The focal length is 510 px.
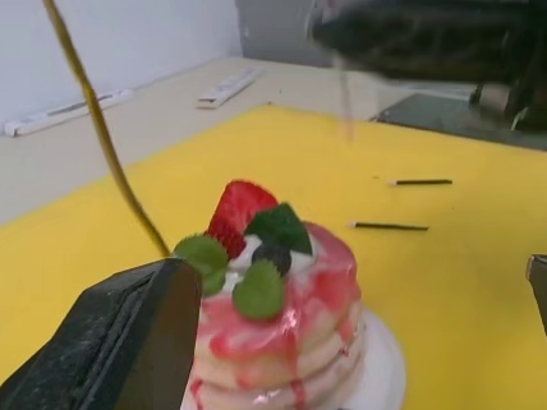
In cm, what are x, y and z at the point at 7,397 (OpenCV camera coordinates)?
(-3.1, 2.3, 6.1)

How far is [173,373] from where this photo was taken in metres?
0.080

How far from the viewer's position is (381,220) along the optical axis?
0.365m

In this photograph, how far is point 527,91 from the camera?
173 millimetres

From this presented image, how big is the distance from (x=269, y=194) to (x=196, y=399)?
0.094m

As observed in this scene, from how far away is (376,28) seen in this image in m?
0.165

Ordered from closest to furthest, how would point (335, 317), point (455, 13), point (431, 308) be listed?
point (455, 13)
point (335, 317)
point (431, 308)

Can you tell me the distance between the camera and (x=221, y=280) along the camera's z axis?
0.637 feet

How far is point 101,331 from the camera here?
6.8 centimetres

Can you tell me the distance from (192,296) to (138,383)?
0.098 ft

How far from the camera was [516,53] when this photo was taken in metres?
0.165

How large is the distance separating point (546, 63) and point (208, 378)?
0.546ft

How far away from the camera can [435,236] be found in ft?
1.108

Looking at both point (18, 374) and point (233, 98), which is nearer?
point (18, 374)

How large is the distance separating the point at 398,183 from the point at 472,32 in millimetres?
255

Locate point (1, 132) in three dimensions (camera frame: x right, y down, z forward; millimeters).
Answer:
(-359, -96, 704)

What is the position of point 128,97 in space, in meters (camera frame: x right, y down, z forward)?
(-0.214, -0.159, 0.779)

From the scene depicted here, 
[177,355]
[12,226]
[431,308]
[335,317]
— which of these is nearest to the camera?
[177,355]

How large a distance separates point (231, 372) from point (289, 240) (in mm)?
55

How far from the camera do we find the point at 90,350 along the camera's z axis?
65 mm

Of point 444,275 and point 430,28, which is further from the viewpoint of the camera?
point 444,275

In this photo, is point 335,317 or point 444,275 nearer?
point 335,317

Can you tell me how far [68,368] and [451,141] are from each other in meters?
0.466
